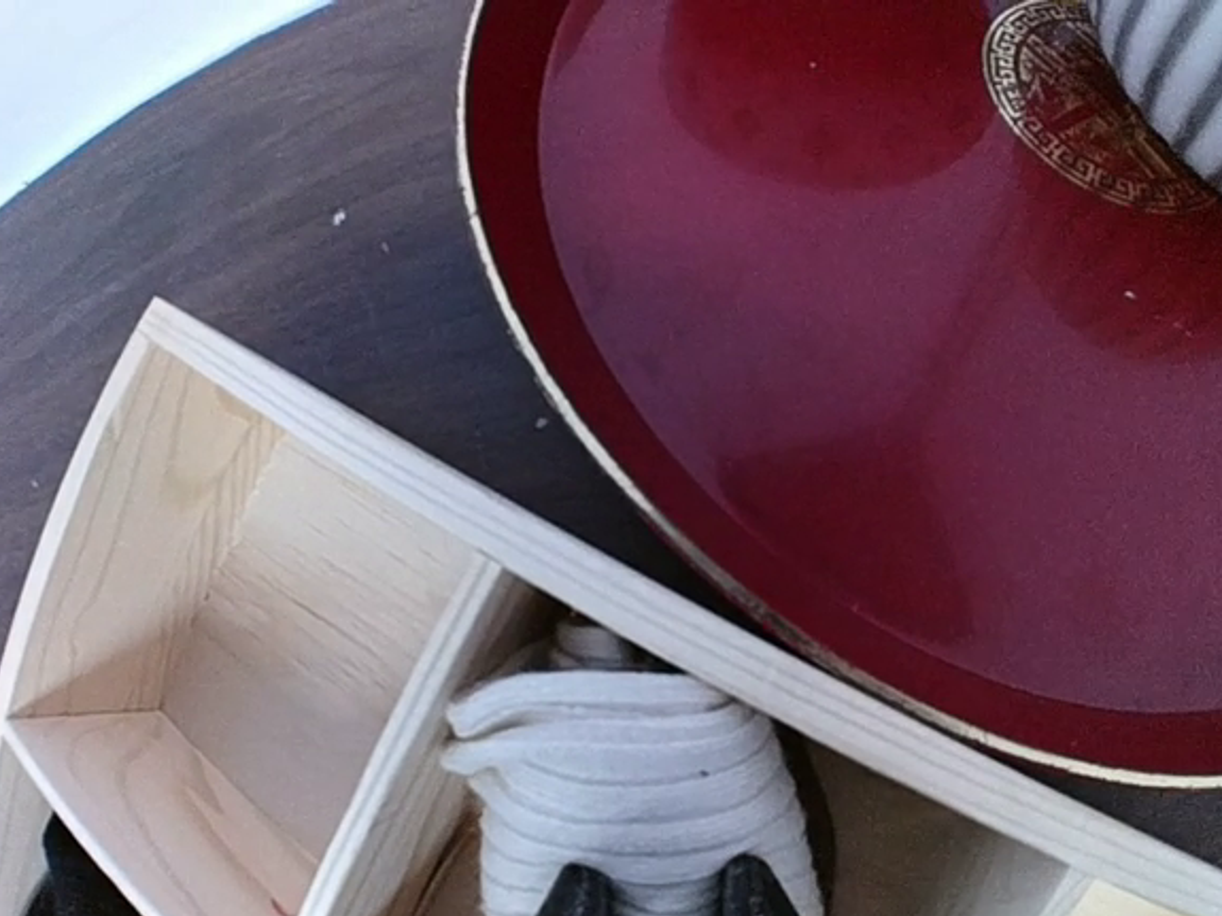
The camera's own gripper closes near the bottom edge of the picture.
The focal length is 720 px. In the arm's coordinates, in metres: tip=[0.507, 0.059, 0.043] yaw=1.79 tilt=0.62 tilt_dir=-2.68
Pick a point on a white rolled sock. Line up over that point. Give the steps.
White rolled sock: pixel (634, 766)
Going straight down, the gripper lands at: (665, 892)
Gap right in the image: about 0.000 m
Gap up in the image: about 0.022 m
Image right, in the arm's axes = (cos(yaw), sin(yaw)) = (cos(1.79), sin(1.79)) = (-0.217, 0.976)
Image up, in the arm's axes = (-sin(yaw), cos(yaw)) = (-0.976, -0.217)
Move = gap right * image right + gap up * image up = 0.000 * (-0.217, 0.976) + 0.022 * (-0.976, -0.217) = (-0.021, -0.005) m
New position = tip + move = (0.507, 0.059) + (-0.021, -0.005) = (0.486, 0.054) m
Distance to move = sqrt((-0.021)^2 + (-0.005)^2) = 0.022 m
Lined up already (within 0.02 m)? 0.022 >= 0.02, so no
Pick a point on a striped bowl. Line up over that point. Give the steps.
Striped bowl: pixel (1218, 86)
Going straight down, the gripper lands at: (665, 892)
Gap right in the image: about 0.107 m
Gap up in the image: about 0.125 m
Image right, in the arm's axes = (cos(yaw), sin(yaw)) = (cos(1.79), sin(1.79)) = (-0.217, 0.976)
Image up, in the arm's axes = (-sin(yaw), cos(yaw)) = (-0.976, -0.217)
Move = gap right * image right + gap up * image up = 0.107 * (-0.217, 0.976) + 0.125 * (-0.976, -0.217) = (-0.145, 0.077) m
New position = tip + move = (0.507, 0.059) + (-0.145, 0.077) = (0.362, 0.136) m
Distance to move = sqrt((-0.145)^2 + 0.077^2) = 0.164 m
Lined up already (within 0.02 m)? 0.164 >= 0.02, so no
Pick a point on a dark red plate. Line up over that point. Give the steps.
Dark red plate: pixel (921, 383)
Going straight down, the gripper lands at: (665, 892)
Gap right in the image: about 0.045 m
Gap up in the image: about 0.082 m
Image right, in the arm's axes = (cos(yaw), sin(yaw)) = (cos(1.79), sin(1.79)) = (-0.217, 0.976)
Image up, in the arm's axes = (-sin(yaw), cos(yaw)) = (-0.976, -0.217)
Move = gap right * image right + gap up * image up = 0.045 * (-0.217, 0.976) + 0.082 * (-0.976, -0.217) = (-0.090, 0.026) m
New position = tip + move = (0.507, 0.059) + (-0.090, 0.026) = (0.417, 0.085) m
Distance to move = sqrt((-0.090)^2 + 0.026^2) = 0.094 m
Lined up already (within 0.02 m)? 0.094 >= 0.02, so no
